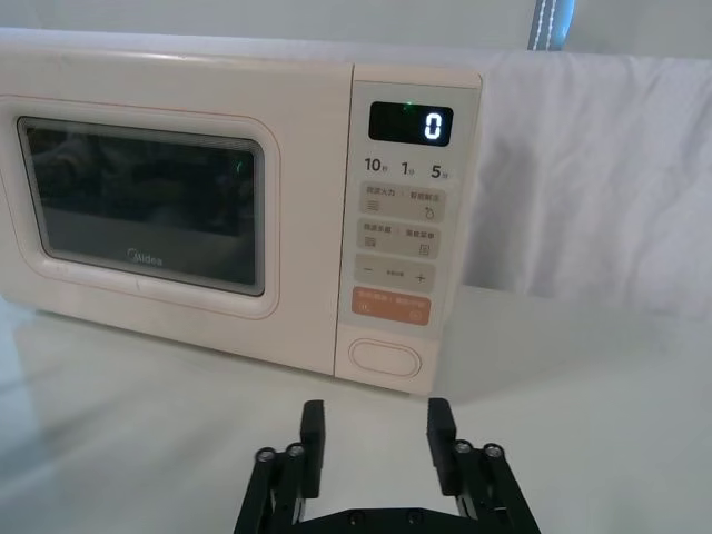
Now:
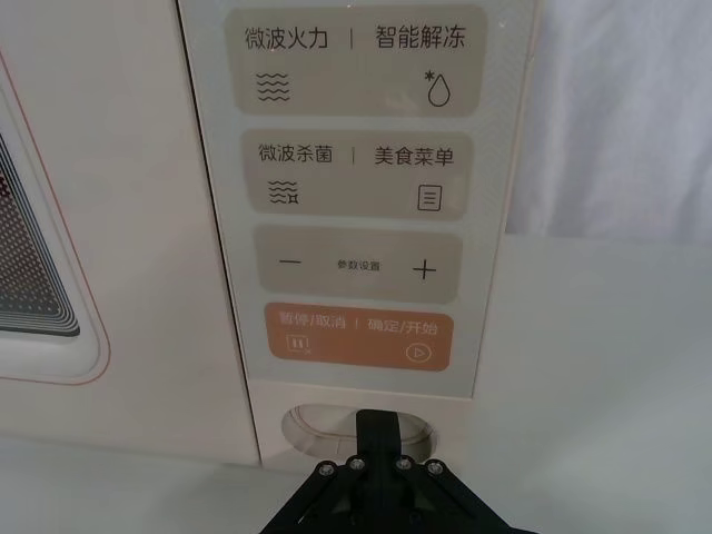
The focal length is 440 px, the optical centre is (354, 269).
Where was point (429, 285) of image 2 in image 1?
[422, 284]
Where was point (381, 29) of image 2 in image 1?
[412, 192]
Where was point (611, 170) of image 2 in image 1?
[573, 255]
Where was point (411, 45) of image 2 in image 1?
[421, 198]
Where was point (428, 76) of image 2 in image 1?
[426, 208]
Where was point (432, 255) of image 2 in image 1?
[423, 272]
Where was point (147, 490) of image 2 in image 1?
[272, 383]
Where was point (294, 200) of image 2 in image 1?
[373, 245]
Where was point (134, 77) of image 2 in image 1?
[323, 195]
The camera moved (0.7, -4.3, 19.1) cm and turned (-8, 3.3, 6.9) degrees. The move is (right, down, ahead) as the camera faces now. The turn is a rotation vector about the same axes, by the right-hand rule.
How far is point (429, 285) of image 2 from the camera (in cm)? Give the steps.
Match in image 1: (422, 284)
Lens distortion: small
With the camera's turn undone = (422, 284) rotated by (8, -3.3, -6.9) degrees = (394, 216)
Parallax in y = 216 - 285 = -69 px
Pixels from centre = 216 - 269 = -53 px
Depth = (focal length · move down - pixels from centre · move ahead) / parallax = (440 · (-4.3) - (-53) · 19.1) / (-69) = (-1892 - (-1012.3)) / (-69) = -879.7 / (-69) = 12.7 cm
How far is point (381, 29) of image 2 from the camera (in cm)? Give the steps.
Match in image 1: (412, 192)
Lens distortion: small
With the camera's turn undone = (412, 192) rotated by (8, -3.3, -6.9) degrees = (374, 122)
Parallax in y = 122 - 29 = 93 px
Pixels from centre = 122 - 269 = -147 px
Depth = (focal length · move down - pixels from centre · move ahead) / parallax = (440 · (-4.3) - (-147) · 19.1) / 93 = (-1892 - (-2807.7)) / 93 = 915.7 / 93 = 9.8 cm
